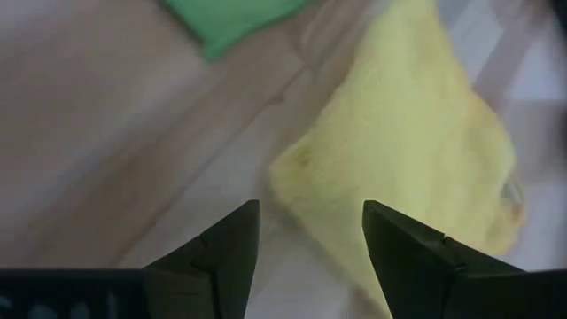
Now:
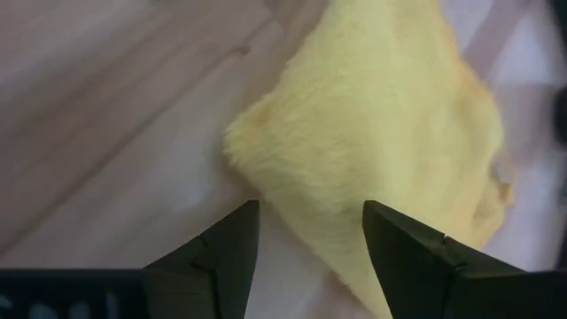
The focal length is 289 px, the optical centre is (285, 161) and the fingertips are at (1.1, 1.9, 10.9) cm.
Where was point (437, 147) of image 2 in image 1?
[450, 173]
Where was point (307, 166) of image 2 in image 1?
[336, 196]
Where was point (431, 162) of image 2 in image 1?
[445, 187]
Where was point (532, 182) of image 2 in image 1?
[547, 202]
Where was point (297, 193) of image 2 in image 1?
[327, 216]
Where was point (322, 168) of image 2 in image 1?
[349, 198]
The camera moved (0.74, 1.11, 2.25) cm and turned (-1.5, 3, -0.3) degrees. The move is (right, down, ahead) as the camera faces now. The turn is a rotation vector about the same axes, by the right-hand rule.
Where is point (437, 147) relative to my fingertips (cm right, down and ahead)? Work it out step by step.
In image 1: (450, 173)
Lens distortion: small
Corrected for the turn = (450, 173) rotated by (1.5, -3, 0.3) degrees = (430, 166)
Disparity in y = 166 − 147 = 19 px
Pixels from centre = 166 − 161 = 5 px
Depth = (focal length × move down − pixels from centre × move ahead) ÷ disparity = (289 × 1.11 − 5 × 2.25) ÷ 19 = (320.79 − 11.25) ÷ 19 = 309.54 ÷ 19 = 16.3 cm
Right of the camera = (x − centre x) × depth ÷ focal length = (437 − 285) × 16.3 ÷ 289 = 8.6 cm
Down from the camera = (y − centre y) × depth ÷ focal length = (147 − 161) × 16.3 ÷ 289 = -0.8 cm
Offset = (right, down, depth) − fingertips = (8.6, -0.8, 16.3) − (1.1, 1.9, 10.9) = (7.5, -2.7, 5.4) cm
Between the fingers? no
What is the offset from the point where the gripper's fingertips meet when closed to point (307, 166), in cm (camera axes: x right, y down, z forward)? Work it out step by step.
In image 1: (336, 196)
Lens distortion: small
Corrected for the turn = (336, 196) rotated by (1.5, -3, 0.3) degrees = (320, 188)
Disparity in y = 188 − 166 = 22 px
Pixels from centre = 188 − 161 = 27 px
Depth = (focal length × move down − pixels from centre × move ahead) ÷ disparity = (289 × 1.11 − 27 × 2.25) ÷ 22 = (320.79 − 60.75) ÷ 22 = 260.04 ÷ 22 = 11.8 cm
Right of the camera = (x − centre x) × depth ÷ focal length = (307 − 285) × 11.8 ÷ 289 = 0.9 cm
Down from the camera = (y − centre y) × depth ÷ focal length = (166 − 161) × 11.8 ÷ 289 = 0.2 cm
Offset = (right, down, depth) − fingertips = (0.9, 0.2, 11.8) − (1.1, 1.9, 10.9) = (-0.2, -1.7, 0.9) cm
Between the fingers? maybe
